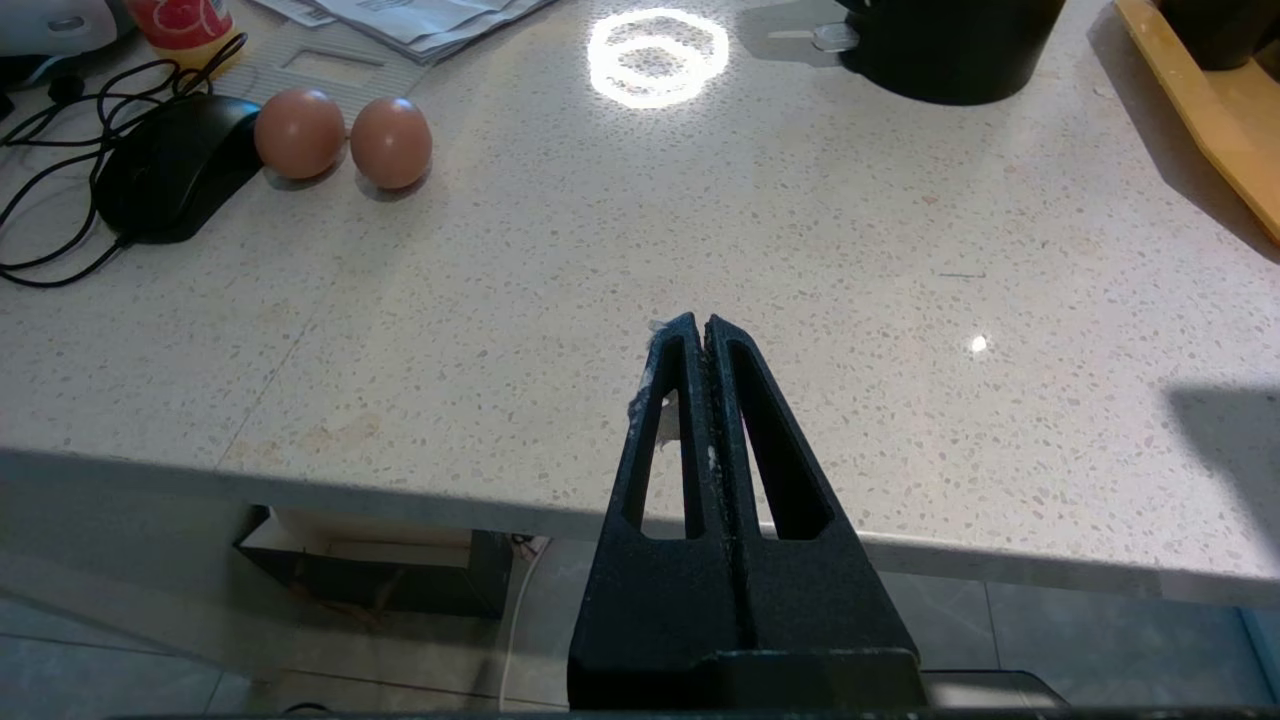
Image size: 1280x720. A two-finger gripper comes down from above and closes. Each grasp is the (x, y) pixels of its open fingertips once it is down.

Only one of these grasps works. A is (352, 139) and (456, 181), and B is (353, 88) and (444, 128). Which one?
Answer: A

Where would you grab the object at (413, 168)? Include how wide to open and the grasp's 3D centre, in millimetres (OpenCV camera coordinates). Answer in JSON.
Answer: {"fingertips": [[341, 153], [458, 172]], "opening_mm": 75, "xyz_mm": [-144, -121, 384]}

